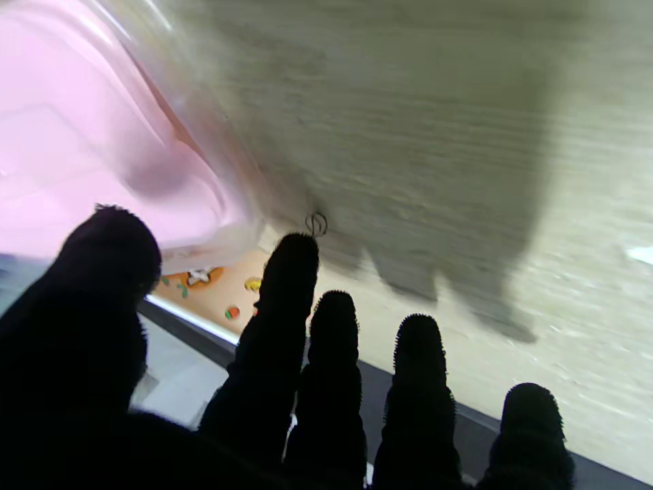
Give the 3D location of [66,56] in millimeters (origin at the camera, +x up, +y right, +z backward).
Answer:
(54, -74, -99)

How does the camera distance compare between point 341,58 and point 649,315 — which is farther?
point 649,315

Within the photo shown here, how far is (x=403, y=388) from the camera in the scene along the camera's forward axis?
0.13 meters

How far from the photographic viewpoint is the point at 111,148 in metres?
0.13

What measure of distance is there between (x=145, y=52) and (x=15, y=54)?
0.05 m

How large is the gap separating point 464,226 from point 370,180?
0.03m

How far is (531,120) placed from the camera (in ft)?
0.23

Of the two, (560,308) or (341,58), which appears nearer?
(341,58)

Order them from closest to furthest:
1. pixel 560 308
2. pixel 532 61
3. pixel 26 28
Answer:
1. pixel 532 61
2. pixel 26 28
3. pixel 560 308

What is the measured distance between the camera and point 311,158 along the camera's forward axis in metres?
0.11

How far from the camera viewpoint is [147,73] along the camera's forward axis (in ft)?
0.31

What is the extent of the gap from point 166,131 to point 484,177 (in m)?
0.09

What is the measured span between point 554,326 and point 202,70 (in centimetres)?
14.3

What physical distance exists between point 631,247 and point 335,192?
0.07m

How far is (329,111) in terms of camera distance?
87 millimetres

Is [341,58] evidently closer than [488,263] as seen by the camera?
Yes

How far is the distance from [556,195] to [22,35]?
0.14 metres

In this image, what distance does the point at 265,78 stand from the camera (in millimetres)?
85

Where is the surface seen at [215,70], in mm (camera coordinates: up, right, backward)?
(42, -27, -87)

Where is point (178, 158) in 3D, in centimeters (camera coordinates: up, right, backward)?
(3.0, -5.1, -12.3)

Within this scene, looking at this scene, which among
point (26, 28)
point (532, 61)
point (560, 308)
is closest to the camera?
point (532, 61)

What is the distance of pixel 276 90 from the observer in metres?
0.09

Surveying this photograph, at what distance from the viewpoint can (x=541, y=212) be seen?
0.09 meters
